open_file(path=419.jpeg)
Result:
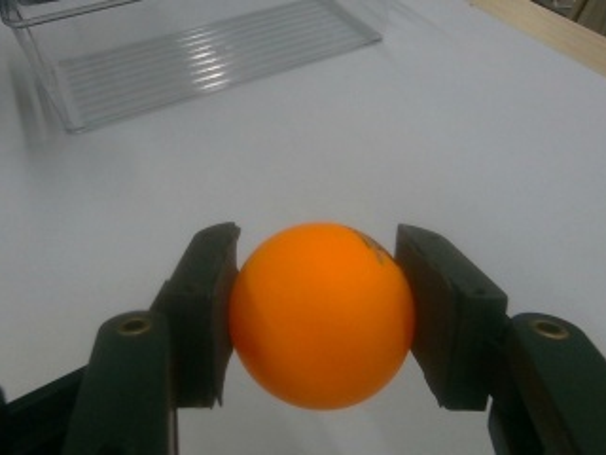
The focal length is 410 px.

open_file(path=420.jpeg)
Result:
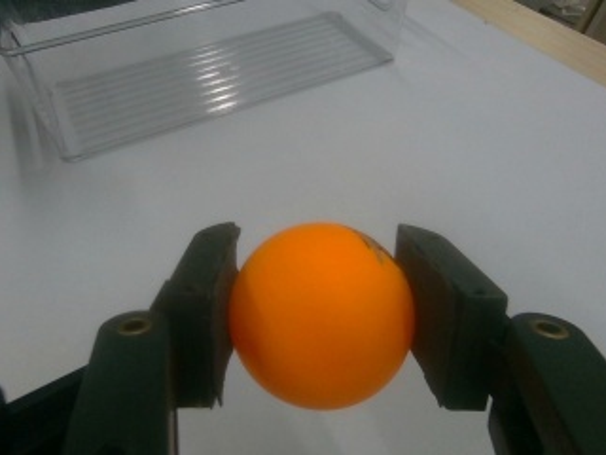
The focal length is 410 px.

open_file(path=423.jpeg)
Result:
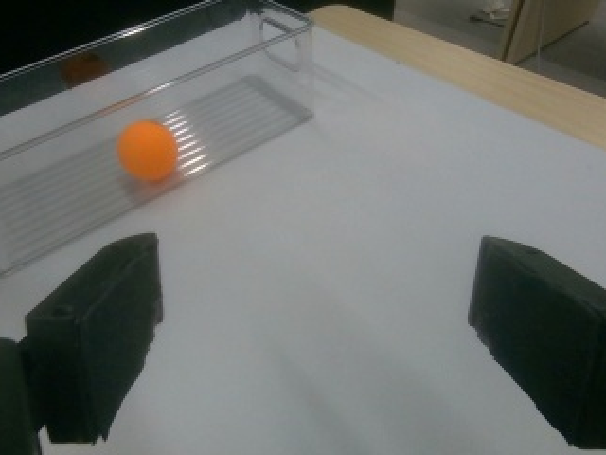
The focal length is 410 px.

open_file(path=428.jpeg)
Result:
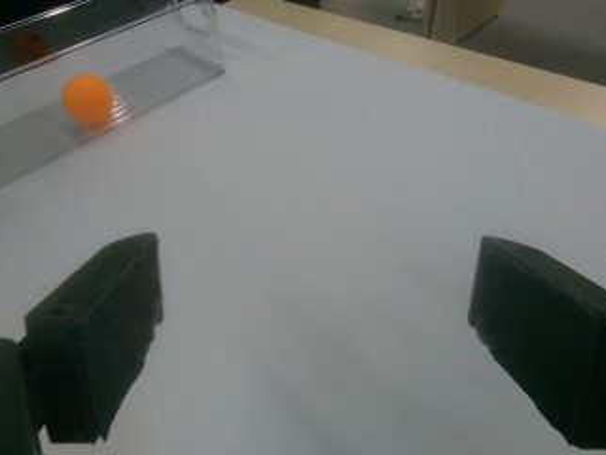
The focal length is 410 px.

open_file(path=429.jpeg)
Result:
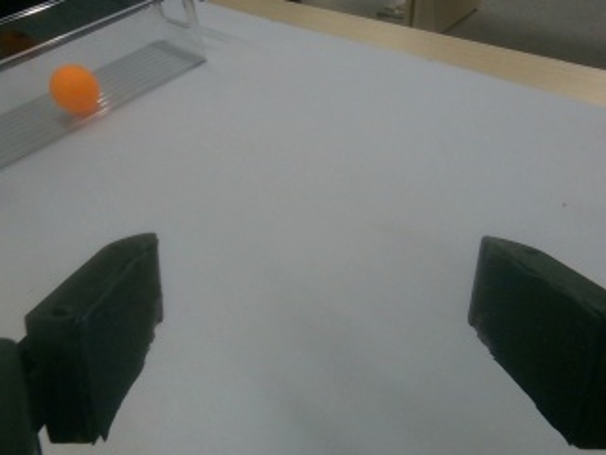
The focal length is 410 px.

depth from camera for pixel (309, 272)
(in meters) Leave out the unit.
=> 0.229
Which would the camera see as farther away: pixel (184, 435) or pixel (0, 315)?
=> pixel (0, 315)
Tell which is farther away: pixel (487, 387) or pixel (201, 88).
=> pixel (201, 88)
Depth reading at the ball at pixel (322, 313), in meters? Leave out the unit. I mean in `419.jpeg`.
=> 0.075
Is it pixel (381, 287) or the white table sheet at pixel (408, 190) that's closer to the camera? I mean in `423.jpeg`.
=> pixel (381, 287)
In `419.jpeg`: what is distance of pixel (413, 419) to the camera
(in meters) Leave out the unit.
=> 0.164
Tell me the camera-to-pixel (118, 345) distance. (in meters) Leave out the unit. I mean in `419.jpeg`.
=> 0.060
